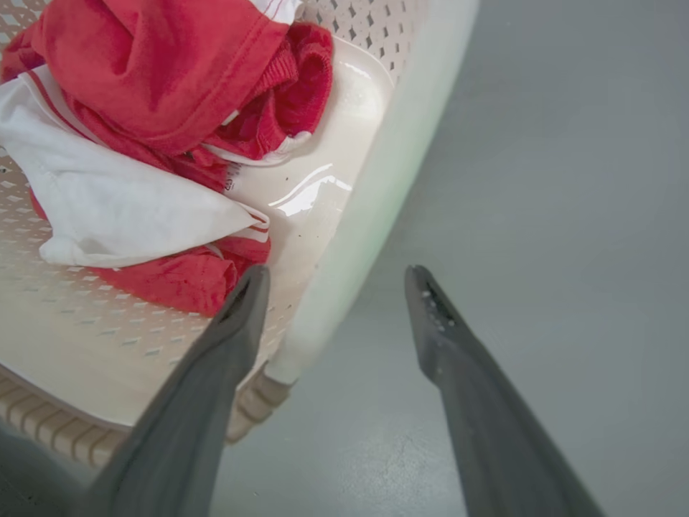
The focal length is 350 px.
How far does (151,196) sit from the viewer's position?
204mm

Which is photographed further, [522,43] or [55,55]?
[522,43]

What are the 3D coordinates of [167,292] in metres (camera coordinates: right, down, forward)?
(-0.109, 0.021, 0.211)

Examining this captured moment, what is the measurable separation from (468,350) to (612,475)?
243mm

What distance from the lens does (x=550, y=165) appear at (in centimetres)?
23.7

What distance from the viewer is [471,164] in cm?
24.5

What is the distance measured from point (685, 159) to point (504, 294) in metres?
0.14

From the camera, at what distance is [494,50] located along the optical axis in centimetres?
24.0

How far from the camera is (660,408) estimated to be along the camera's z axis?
22.8cm

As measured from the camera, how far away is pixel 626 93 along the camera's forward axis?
0.23 meters

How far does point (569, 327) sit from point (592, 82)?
6.36 inches

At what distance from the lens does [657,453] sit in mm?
227

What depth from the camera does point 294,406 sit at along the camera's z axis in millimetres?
263

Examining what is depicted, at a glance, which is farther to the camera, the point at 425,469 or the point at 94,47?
the point at 425,469

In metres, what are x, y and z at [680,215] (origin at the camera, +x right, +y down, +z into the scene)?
(0.214, -0.028, 0.225)

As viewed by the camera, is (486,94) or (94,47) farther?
(486,94)

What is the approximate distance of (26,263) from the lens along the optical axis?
0.633ft

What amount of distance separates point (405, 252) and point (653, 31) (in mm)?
216

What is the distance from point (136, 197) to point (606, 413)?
32.6 cm

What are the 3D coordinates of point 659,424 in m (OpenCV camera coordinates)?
(0.204, 0.107, 0.227)

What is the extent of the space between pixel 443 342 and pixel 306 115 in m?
0.21
